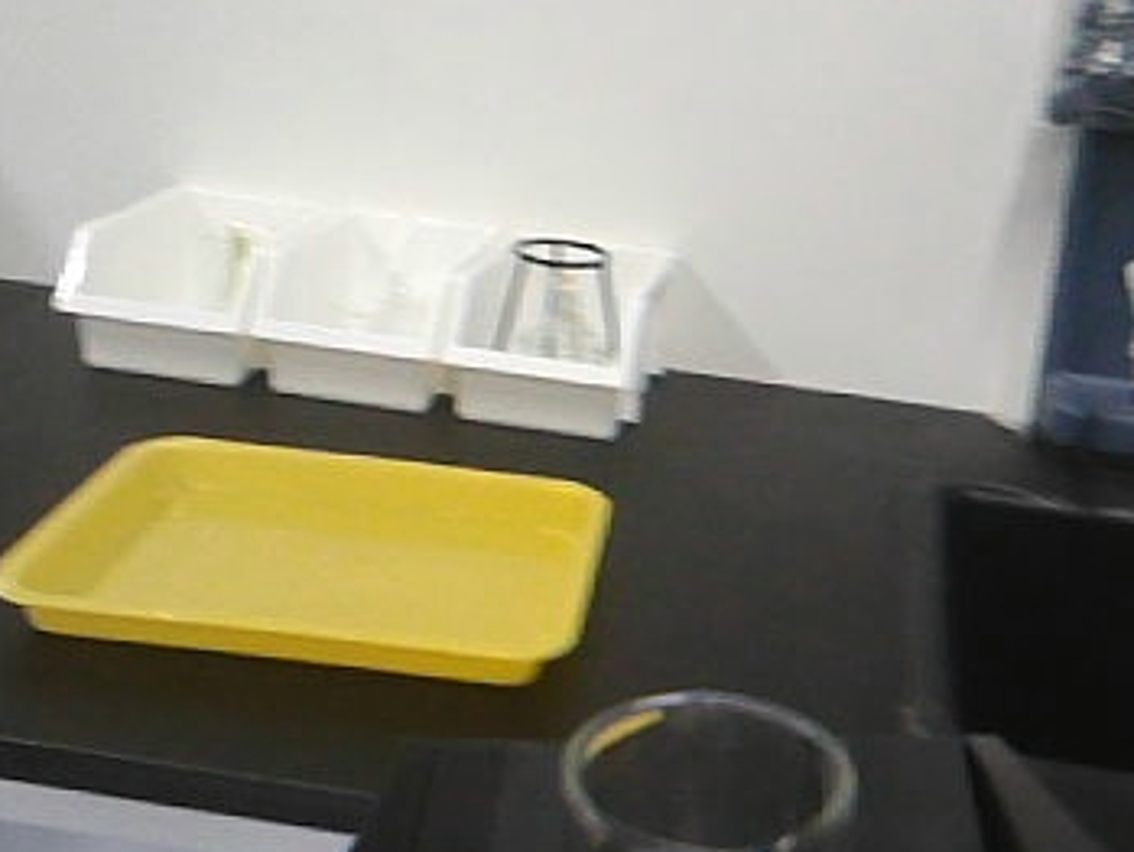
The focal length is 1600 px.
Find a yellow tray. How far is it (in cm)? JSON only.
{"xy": [219, 544], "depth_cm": 105.0}
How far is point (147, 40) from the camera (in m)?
1.468
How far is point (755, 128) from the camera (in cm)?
142.6
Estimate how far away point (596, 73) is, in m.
1.427
